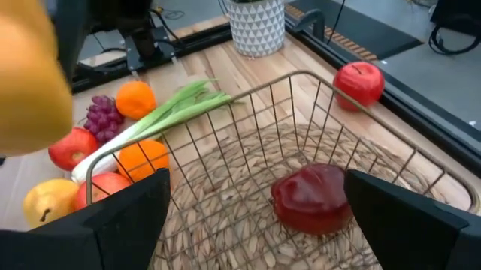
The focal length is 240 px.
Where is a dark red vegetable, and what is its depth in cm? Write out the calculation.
Pixel: (312, 198)
Edges: (304, 166), (317, 235)
Size in pixels = sqrt((317 - 304)^2 + (235 - 166)^2) = 70 px
Physical size ≈ 7.5 cm
Distance = focal length * physical size / size in pixels = 240 * 7.5 / 70 = 25.7 cm
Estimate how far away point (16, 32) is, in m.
0.07
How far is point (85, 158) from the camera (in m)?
0.40
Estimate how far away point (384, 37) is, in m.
2.02
